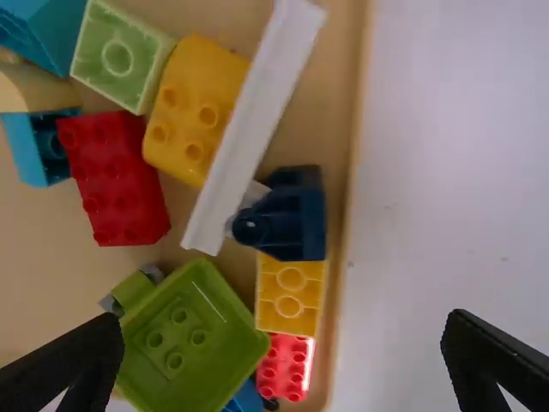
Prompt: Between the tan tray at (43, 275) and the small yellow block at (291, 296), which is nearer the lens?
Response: The small yellow block sits closer.

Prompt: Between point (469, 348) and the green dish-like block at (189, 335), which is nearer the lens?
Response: Point (469, 348) sits closer.

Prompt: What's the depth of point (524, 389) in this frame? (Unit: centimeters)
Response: Estimated at 6.5 cm.

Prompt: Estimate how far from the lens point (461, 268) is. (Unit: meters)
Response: I'd estimate 0.167 m.

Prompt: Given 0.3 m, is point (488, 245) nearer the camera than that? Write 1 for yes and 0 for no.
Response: 1

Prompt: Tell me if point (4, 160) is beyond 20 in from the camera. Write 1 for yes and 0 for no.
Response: 0

